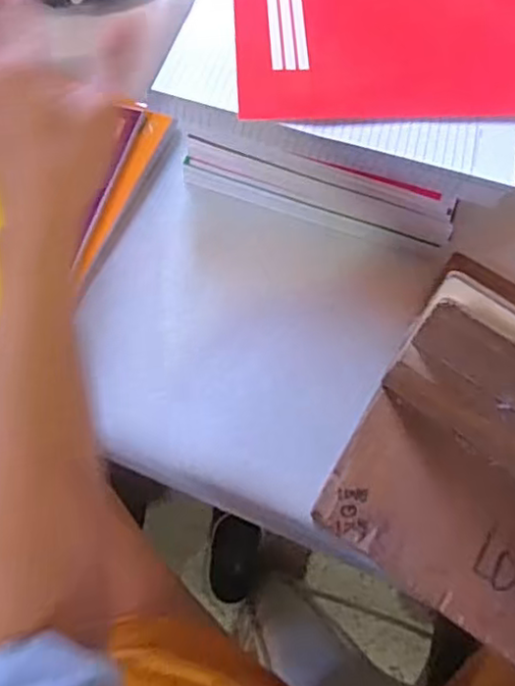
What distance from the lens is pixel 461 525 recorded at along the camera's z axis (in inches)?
16.31

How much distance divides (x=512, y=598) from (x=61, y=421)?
0.866 ft

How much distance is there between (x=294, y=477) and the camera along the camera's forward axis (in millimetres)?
433

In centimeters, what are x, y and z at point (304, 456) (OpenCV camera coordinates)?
(2.9, 6.2, 43.9)

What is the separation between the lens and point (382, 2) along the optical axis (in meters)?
0.45

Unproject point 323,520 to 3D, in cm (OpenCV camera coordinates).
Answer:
(3.8, 9.3, 41.2)

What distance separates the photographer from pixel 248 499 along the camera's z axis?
1.403 ft

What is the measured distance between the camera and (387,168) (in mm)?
427

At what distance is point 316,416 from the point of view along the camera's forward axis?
1.475 feet

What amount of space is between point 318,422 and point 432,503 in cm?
8.1

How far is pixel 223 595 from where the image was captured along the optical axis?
45.52 inches

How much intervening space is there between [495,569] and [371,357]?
0.450 ft

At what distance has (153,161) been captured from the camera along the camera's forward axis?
487 millimetres

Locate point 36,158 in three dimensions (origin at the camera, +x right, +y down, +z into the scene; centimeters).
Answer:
(-10.6, -9.1, 30.0)

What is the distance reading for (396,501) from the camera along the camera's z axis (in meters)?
0.42

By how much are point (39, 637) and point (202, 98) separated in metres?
0.31

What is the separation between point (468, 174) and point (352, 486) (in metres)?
0.20
